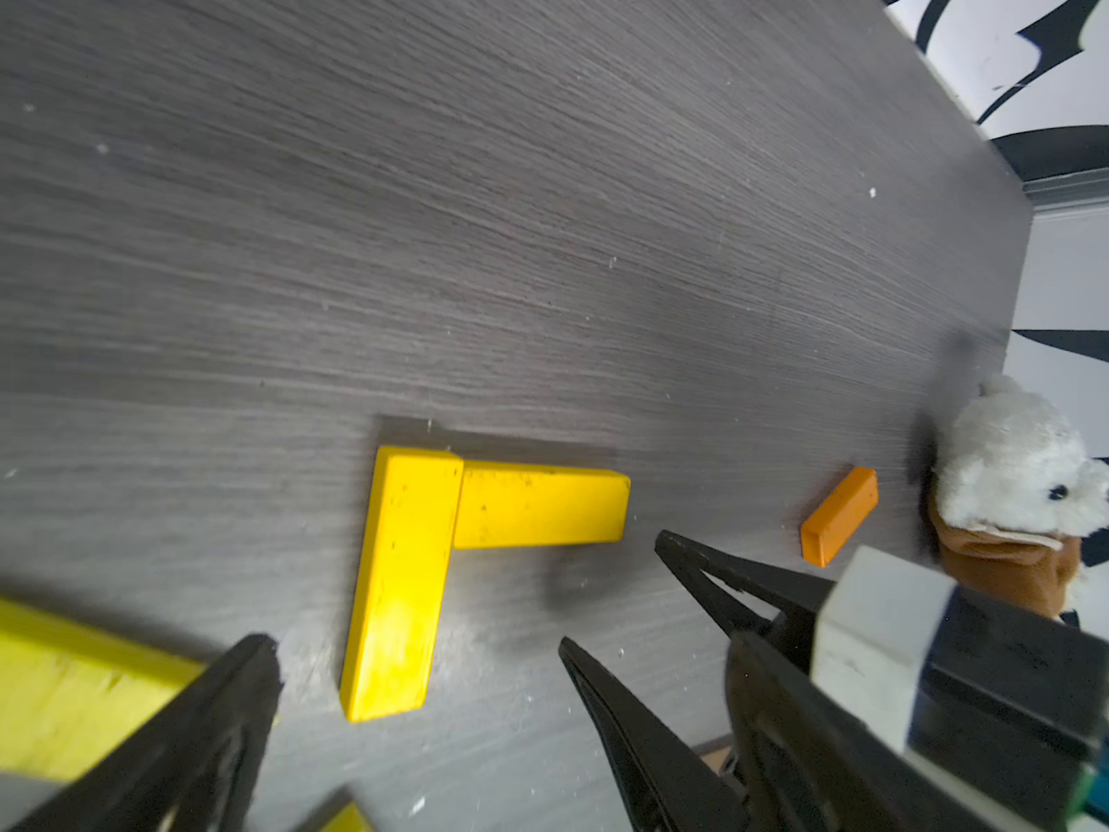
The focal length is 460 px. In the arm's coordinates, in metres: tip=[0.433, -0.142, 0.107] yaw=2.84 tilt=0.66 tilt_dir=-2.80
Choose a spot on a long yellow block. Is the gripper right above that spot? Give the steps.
Long yellow block: pixel (520, 504)
Going straight down, the gripper lands at: (374, 540)
Gap right in the picture ≈ 0.061 m
Gap up in the picture ≈ 0.002 m
Picture right, in the arm's axes = (cos(yaw), sin(yaw)) = (cos(2.84), sin(2.84)) = (-0.955, 0.297)
Picture up, in the arm's axes = (-sin(yaw), cos(yaw)) = (-0.297, -0.955)
Move = gap right × picture right + gap up × picture up = 0.061 × (-0.955, 0.297) + 0.002 × (-0.297, -0.955) = (-0.059, 0.016) m
Target = tip + move = (0.433, -0.142) + (-0.059, 0.016) = (0.374, -0.126) m
Length of the move = √((-0.059)² + 0.016²) = 0.061 m
Lined up (within 0.02 m)? 0.061 ≥ 0.02, so no
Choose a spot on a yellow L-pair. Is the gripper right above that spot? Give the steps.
Yellow L-pair: pixel (446, 504)
Going straight down, the gripper lands at: (374, 540)
Gap right in the picture ≈ 0.028 m
Gap up in the picture ≈ 0.008 m
Picture right, in the arm's axes = (cos(yaw), sin(yaw)) = (cos(2.84), sin(2.84)) = (-0.955, 0.297)
Picture up, in the arm's axes = (-sin(yaw), cos(yaw)) = (-0.297, -0.955)
Move = gap right × picture right + gap up × picture up = 0.028 × (-0.955, 0.297) + 0.008 × (-0.297, -0.955) = (-0.029, 0.001) m
Target = tip + move = (0.433, -0.142) + (-0.029, 0.001) = (0.404, -0.141) m
Length of the move = √((-0.029)² + 0.001²) = 0.029 m
Lined up (within 0.02 m)? 0.029 ≥ 0.02, so no
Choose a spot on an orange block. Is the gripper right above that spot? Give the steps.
Orange block: pixel (834, 521)
Going straight down, the gripper lands at: (374, 540)
Gap right in the picture ≈ 0.339 m
Gap up in the picture ≈ -0.056 m (measured parallel to the ground, though from here the point appears above the landing spot)
Picture right, in the arm's axes = (cos(yaw), sin(yaw)) = (cos(2.84), sin(2.84)) = (-0.955, 0.297)
Picture up, in the arm's axes = (-sin(yaw), cos(yaw)) = (-0.297, -0.955)
Move = gap right × picture right + gap up × picture up = 0.339 × (-0.955, 0.297) + (-0.056) × (-0.297, -0.955) = (-0.307, 0.154) m
Target = tip + move = (0.433, -0.142) + (-0.307, 0.154) = (0.126, 0.012) m
Length of the move = √((-0.307)² + 0.154²) = 0.343 m
Lined up (within 0.02 m)? 0.343 ≥ 0.02, so no
